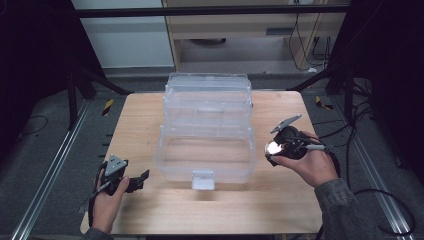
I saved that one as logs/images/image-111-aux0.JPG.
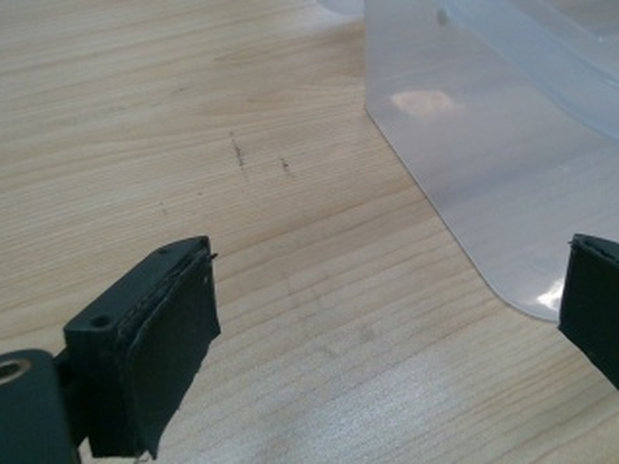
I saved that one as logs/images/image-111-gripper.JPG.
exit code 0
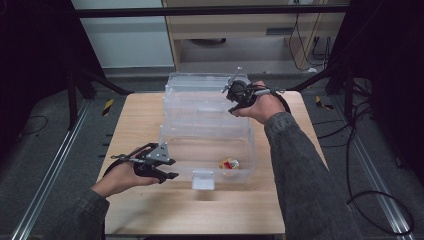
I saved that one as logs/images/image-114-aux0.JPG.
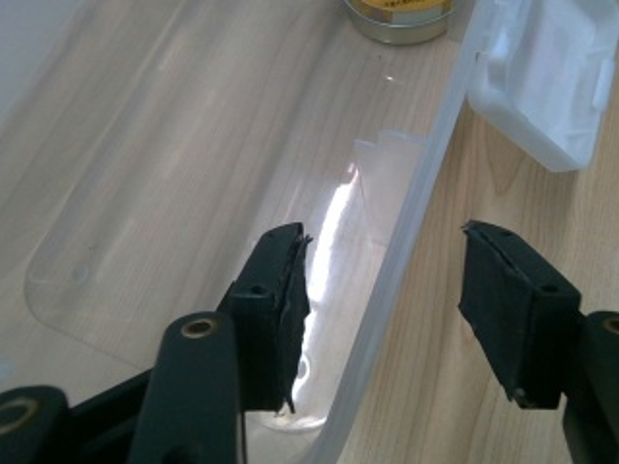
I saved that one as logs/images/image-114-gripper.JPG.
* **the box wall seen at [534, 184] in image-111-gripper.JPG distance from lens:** 20.1 cm
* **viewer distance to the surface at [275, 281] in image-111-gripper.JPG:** 17.9 cm
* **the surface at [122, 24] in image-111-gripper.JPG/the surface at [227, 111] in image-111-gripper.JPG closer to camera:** the surface at [227, 111] in image-111-gripper.JPG
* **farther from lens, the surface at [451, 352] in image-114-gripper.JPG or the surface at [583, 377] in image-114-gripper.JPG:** the surface at [451, 352] in image-114-gripper.JPG
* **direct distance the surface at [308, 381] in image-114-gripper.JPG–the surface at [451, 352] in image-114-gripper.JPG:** 6.3 cm
